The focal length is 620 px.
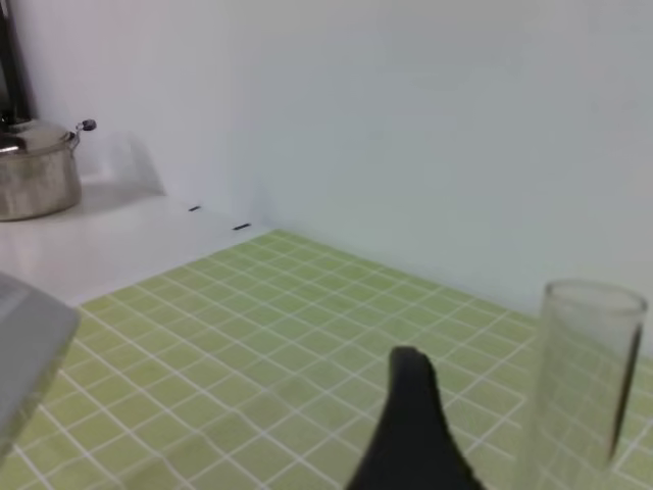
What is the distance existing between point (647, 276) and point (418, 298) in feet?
0.802

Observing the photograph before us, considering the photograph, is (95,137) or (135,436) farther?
(95,137)

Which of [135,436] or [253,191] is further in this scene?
[253,191]

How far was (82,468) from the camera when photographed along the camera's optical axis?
0.496 metres

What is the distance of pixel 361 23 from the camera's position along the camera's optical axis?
737mm

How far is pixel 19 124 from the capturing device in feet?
3.776

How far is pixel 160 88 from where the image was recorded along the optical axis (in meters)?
1.072

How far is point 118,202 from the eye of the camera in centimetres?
113.2

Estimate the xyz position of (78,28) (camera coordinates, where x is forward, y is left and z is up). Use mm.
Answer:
(1197, 454, 448)

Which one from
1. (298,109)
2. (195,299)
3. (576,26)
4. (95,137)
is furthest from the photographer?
(95,137)

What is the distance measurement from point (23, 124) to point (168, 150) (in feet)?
0.914

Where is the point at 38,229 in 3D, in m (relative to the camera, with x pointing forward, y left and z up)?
(1.016, 0.451, 0.054)

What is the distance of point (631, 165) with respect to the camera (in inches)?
22.95

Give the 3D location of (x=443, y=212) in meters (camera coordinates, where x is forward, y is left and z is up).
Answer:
(0.749, -0.154, 0.060)

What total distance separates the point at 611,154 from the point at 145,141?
0.837 meters

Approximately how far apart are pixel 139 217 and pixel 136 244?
0.120 metres

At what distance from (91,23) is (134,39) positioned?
0.142 m

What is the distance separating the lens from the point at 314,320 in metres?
0.707

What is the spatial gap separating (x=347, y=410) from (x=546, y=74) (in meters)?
0.375

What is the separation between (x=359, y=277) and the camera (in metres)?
0.808

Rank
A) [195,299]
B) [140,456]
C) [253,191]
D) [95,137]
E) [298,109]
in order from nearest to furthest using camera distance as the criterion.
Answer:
[140,456]
[195,299]
[298,109]
[253,191]
[95,137]

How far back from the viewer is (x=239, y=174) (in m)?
0.999

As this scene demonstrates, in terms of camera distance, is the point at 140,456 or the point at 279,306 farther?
the point at 279,306
